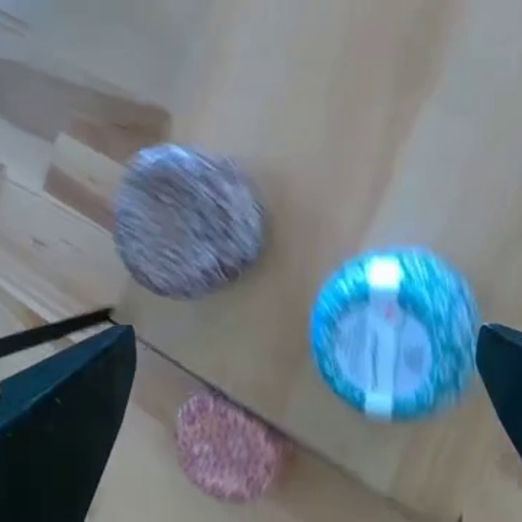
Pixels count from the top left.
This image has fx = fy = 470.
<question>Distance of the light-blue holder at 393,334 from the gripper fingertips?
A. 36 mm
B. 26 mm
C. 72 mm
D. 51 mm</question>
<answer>D</answer>
